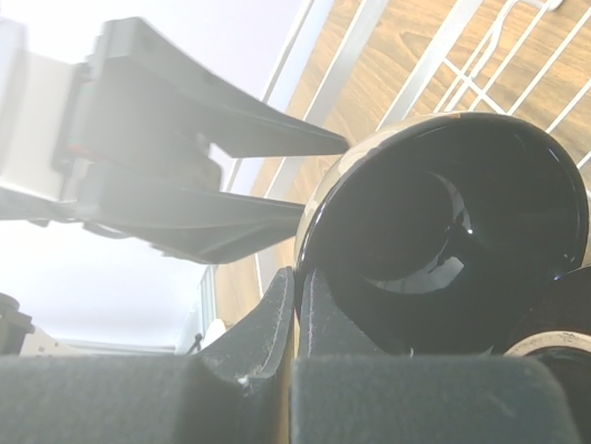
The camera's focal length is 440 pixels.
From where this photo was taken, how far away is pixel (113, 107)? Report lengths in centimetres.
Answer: 19.0 centimetres
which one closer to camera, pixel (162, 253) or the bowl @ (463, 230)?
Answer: The bowl @ (463, 230)
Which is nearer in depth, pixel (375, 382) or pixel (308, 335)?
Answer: Pixel (375, 382)
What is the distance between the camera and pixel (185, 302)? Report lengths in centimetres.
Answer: 98.2 centimetres
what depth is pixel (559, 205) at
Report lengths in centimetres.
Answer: 15.3 centimetres
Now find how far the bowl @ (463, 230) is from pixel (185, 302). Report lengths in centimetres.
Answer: 87.2 centimetres
